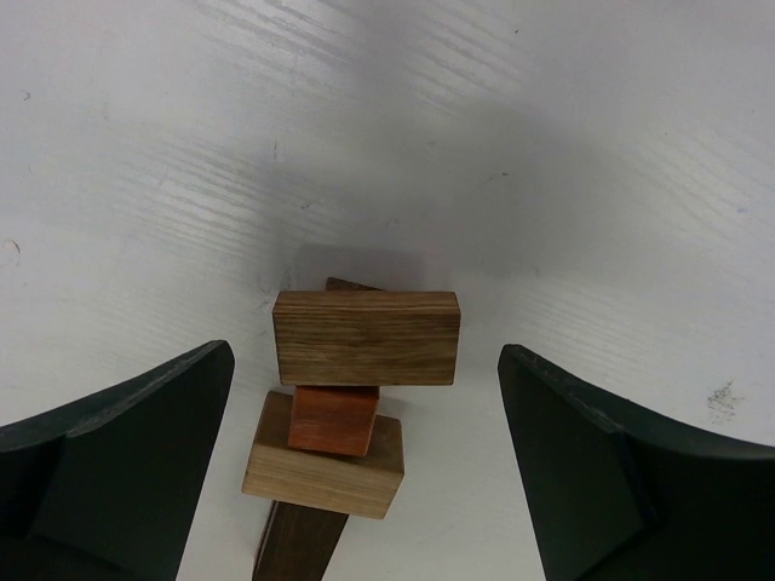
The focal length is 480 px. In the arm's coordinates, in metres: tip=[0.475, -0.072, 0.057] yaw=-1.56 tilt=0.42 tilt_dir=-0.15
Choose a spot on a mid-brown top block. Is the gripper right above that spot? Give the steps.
Mid-brown top block: pixel (366, 339)
Where the gripper would land: (365, 347)
Error right in the picture ≈ 0.001 m
Error up in the picture ≈ 0.003 m
Picture right, in the arm's axes = (cos(yaw), sin(yaw)) = (cos(-1.56), sin(-1.56)) = (0.011, -1.000)
Picture up, in the arm's axes = (-sin(yaw), cos(yaw)) = (1.000, 0.011)
Move = error right × picture right + error up × picture up = 0.001 × (0.011, -1.000) + 0.003 × (1.000, 0.011) = (0.003, -0.001) m
New position = tip + move = (0.475, -0.072) + (0.003, -0.001) = (0.478, -0.073) m
Distance to move = √(0.003² + (-0.001)²) = 0.003 m
Lined up (within 0.02 m)? 0.003 < 0.02, so yes
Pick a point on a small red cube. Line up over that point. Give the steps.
Small red cube: pixel (333, 419)
Where the gripper would land: (365, 347)
Error right in the picture ≈ -0.011 m
Error up in the picture ≈ -0.031 m
Picture right, in the arm's axes = (cos(yaw), sin(yaw)) = (cos(-1.56), sin(-1.56)) = (0.011, -1.000)
Picture up, in the arm's axes = (-sin(yaw), cos(yaw)) = (1.000, 0.011)
Move = error right × picture right + error up × picture up = -0.011 × (0.011, -1.000) + (-0.031) × (1.000, 0.011) = (-0.031, 0.011) m
New position = tip + move = (0.475, -0.072) + (-0.031, 0.011) = (0.444, -0.061) m
Distance to move = √((-0.031)² + 0.011²) = 0.033 m
Already lined up (within 0.02 m)? 0.033 ≥ 0.02, so no
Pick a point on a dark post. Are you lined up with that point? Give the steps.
Dark post: pixel (304, 551)
Where the gripper would land: (365, 347)
Error right in the picture ≈ -0.027 m
Error up in the picture ≈ -0.108 m
Picture right, in the arm's axes = (cos(yaw), sin(yaw)) = (cos(-1.56), sin(-1.56)) = (0.011, -1.000)
Picture up, in the arm's axes = (-sin(yaw), cos(yaw)) = (1.000, 0.011)
Move = error right × picture right + error up × picture up = -0.027 × (0.011, -1.000) + (-0.108) × (1.000, 0.011) = (-0.108, 0.026) m
New position = tip + move = (0.475, -0.072) + (-0.108, 0.026) = (0.367, -0.046) m
Distance to move = √((-0.108)² + 0.026²) = 0.111 m
Lined up (within 0.02 m)? 0.111 ≥ 0.02, so no
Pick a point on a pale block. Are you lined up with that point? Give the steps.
Pale block: pixel (325, 466)
Where the gripper would land: (365, 347)
Error right in the picture ≈ -0.016 m
Error up in the picture ≈ -0.055 m
Picture right, in the arm's axes = (cos(yaw), sin(yaw)) = (cos(-1.56), sin(-1.56)) = (0.011, -1.000)
Picture up, in the arm's axes = (-sin(yaw), cos(yaw)) = (1.000, 0.011)
Move = error right × picture right + error up × picture up = -0.016 × (0.011, -1.000) + (-0.055) × (1.000, 0.011) = (-0.055, 0.015) m
New position = tip + move = (0.475, -0.072) + (-0.055, 0.015) = (0.420, -0.057) m
Distance to move = √((-0.055)² + 0.015²) = 0.057 m
Lined up (within 0.02 m)? 0.057 ≥ 0.02, so no
